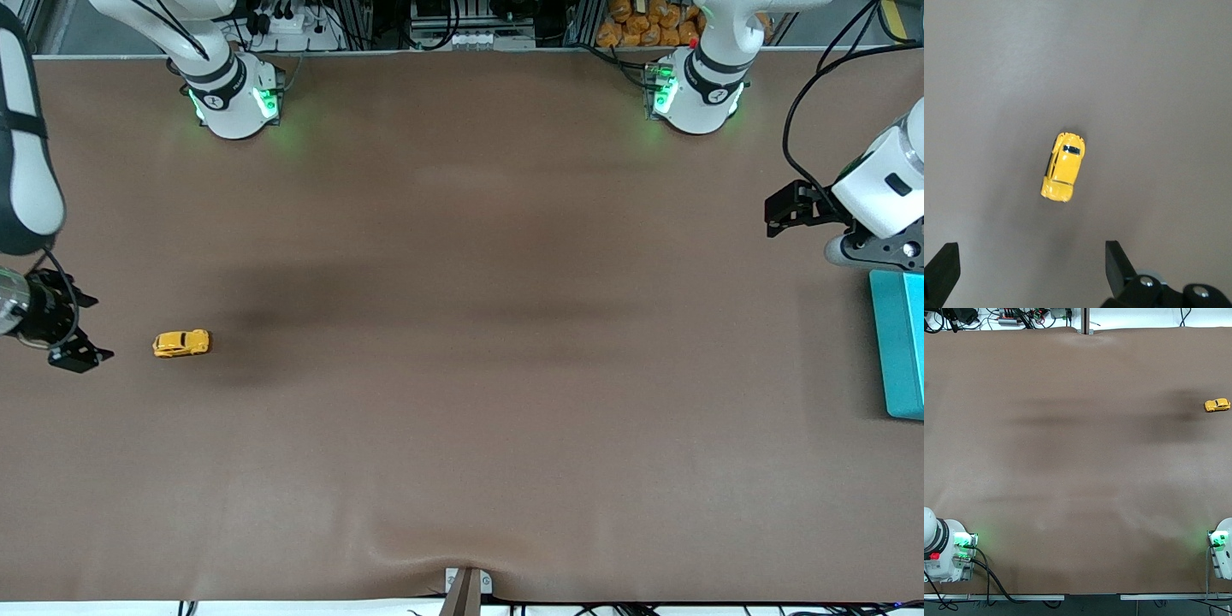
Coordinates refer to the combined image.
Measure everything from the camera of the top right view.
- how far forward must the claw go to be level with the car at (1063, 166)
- approx. 20.7 cm
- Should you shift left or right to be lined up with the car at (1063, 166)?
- right
